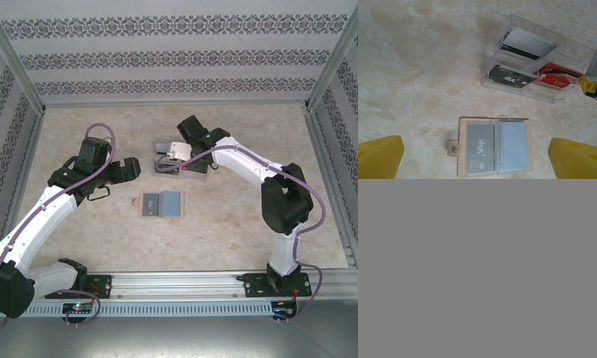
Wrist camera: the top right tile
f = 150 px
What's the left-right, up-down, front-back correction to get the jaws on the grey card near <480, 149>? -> The fingertips need to go 0.3in to the right, 5.7in down and 5.0in forward.
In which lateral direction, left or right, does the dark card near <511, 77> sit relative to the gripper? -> right
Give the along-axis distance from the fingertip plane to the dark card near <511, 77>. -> It's 8.1in.
